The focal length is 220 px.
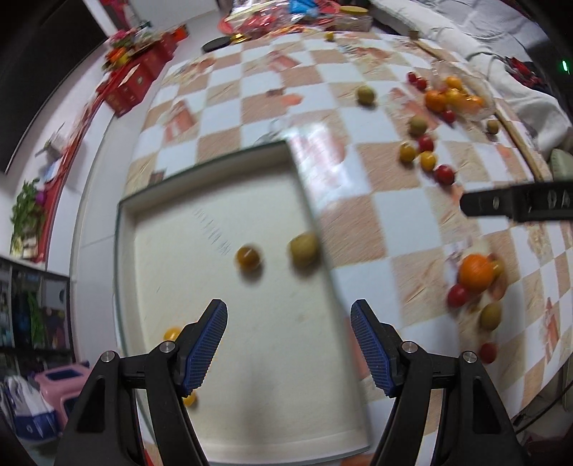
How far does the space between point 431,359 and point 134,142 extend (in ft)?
5.441

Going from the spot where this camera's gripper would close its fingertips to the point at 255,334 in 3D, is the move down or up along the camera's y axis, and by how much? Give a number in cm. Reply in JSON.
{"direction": "down", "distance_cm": 4.3}

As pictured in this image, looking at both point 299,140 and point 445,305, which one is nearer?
point 445,305

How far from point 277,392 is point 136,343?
0.150 m

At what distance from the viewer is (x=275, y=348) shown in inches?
6.83

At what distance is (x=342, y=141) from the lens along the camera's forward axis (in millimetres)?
225

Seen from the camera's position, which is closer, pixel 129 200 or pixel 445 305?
pixel 445 305

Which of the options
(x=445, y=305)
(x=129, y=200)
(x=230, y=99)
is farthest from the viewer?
(x=230, y=99)

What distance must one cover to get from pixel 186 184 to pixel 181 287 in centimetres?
10.8

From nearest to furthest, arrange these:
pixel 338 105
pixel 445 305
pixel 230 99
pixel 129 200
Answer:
pixel 445 305
pixel 129 200
pixel 338 105
pixel 230 99

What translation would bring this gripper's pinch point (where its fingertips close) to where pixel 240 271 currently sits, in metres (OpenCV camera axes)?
(-0.043, -0.010, 0.064)

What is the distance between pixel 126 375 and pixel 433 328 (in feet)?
0.739

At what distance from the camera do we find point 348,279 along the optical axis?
186 millimetres

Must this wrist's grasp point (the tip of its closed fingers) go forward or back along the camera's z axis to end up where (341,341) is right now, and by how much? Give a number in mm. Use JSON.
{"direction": "forward", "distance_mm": 40}

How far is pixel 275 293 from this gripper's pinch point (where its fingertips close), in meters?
0.057

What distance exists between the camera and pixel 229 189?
0.219 metres

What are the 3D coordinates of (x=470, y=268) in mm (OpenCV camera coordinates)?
(164, 21, 149)

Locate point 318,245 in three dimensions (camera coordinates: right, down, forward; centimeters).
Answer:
(2.4, 0.1, 17.5)

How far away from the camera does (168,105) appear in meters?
0.289

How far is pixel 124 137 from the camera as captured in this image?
114.1 centimetres

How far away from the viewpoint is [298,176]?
0.707ft

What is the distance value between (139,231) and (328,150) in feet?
0.781

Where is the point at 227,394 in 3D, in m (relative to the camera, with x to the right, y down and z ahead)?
(-0.056, 0.138, 0.165)

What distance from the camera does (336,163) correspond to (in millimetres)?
218

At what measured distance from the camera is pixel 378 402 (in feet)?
0.495

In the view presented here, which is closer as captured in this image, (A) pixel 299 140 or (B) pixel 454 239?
(B) pixel 454 239

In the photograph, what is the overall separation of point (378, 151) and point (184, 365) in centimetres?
25.2
